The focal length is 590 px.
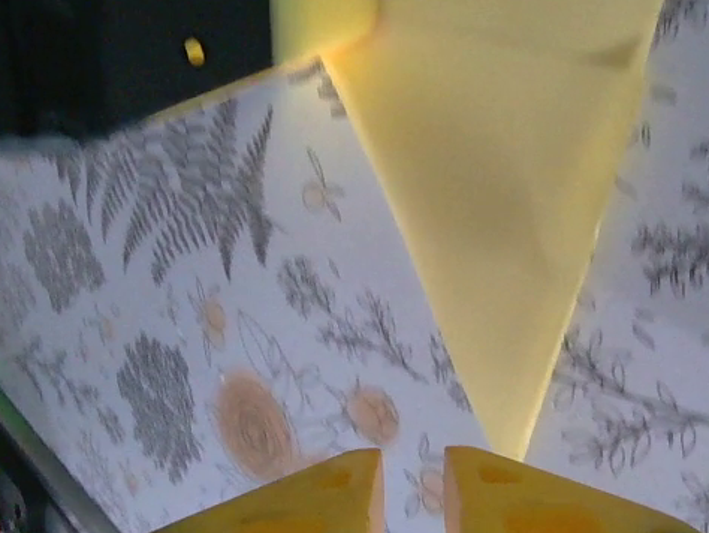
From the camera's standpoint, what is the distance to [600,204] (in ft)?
0.39

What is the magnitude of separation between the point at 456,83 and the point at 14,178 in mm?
257

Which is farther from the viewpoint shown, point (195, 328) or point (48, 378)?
point (48, 378)

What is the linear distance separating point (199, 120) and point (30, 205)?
0.470ft

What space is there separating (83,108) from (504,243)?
93 millimetres

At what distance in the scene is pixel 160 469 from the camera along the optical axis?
259 millimetres

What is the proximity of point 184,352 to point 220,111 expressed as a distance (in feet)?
0.31

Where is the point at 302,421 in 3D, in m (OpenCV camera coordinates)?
(-0.016, 0.050, 0.193)

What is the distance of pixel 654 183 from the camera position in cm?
11.1

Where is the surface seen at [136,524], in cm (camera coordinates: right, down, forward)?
(-10.1, 12.0, 28.3)

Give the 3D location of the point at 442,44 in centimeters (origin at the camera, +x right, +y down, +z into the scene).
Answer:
(2.1, -5.2, 13.5)

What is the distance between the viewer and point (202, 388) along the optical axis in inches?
8.96

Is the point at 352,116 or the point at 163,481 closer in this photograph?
the point at 352,116

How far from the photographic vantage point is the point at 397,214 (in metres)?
0.15

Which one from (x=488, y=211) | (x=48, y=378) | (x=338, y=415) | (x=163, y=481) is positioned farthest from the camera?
(x=48, y=378)

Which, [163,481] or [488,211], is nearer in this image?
[488,211]

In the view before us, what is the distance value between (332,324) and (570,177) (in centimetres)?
8.4

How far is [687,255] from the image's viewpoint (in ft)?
0.36

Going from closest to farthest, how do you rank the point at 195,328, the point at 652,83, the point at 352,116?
the point at 652,83
the point at 352,116
the point at 195,328

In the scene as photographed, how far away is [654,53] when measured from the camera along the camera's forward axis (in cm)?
10.7

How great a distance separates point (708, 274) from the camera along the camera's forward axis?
108 mm

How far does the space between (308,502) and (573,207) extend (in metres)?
0.08

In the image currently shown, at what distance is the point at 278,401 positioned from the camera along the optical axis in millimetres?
199
